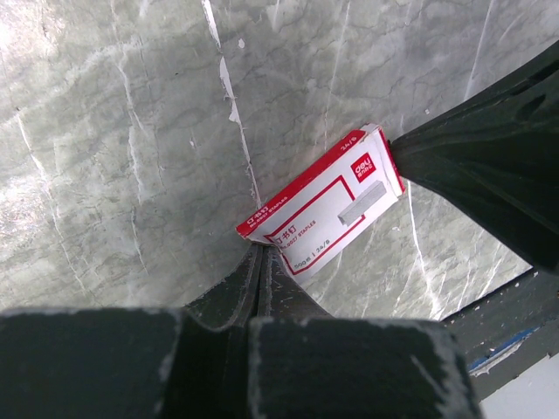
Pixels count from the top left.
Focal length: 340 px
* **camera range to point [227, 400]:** 6.2 centimeters
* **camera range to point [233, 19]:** 11.6 centimeters
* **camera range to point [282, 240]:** 14.3 centimeters
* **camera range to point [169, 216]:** 13.1 centimeters
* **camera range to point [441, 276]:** 21.6 centimeters
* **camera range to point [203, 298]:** 8.8 centimeters
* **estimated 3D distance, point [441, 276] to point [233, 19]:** 18.8 centimeters
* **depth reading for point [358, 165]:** 14.5 centimeters
